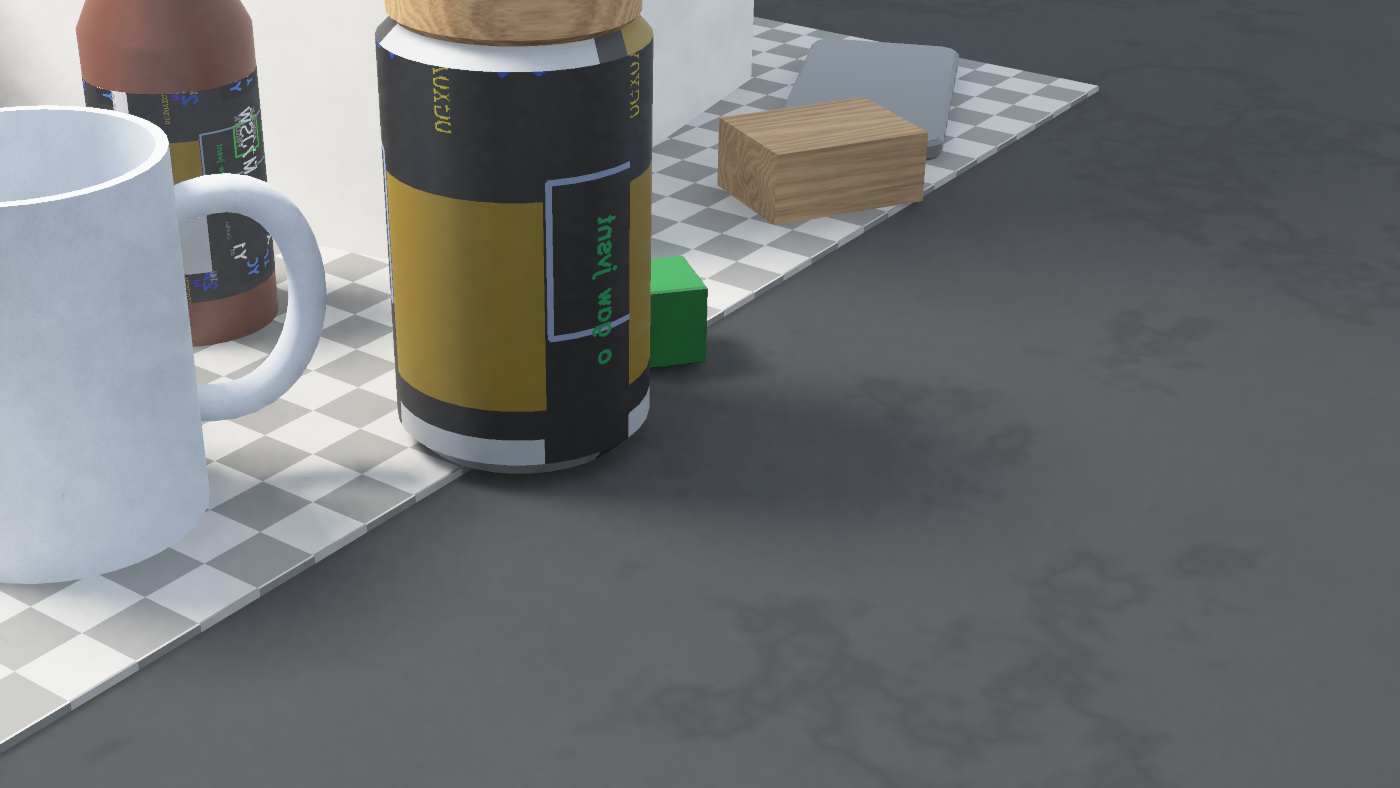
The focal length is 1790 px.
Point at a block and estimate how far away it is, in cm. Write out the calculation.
Location: (821, 160)
Edges: (718, 175), (926, 146)
Apparent size = √((926 − 718)² + (175 − 146)²) = 210 px
Real size ≈ 8.0 cm
Distance from the camera = focal length × real size / apparent size = 1790 × 8.0 / 210 = 68.2 cm
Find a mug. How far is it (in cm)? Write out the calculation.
Location: (116, 340)
Edges: (163, 132), (163, 549)
Apparent size = 549 − 132 = 417 px
Real size ≈ 10.5 cm
Distance from the camera = focal length × real size / apparent size = 1790 × 10.5 / 417 = 45.1 cm
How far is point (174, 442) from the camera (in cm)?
45.1
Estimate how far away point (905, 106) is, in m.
0.77
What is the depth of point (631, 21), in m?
0.46
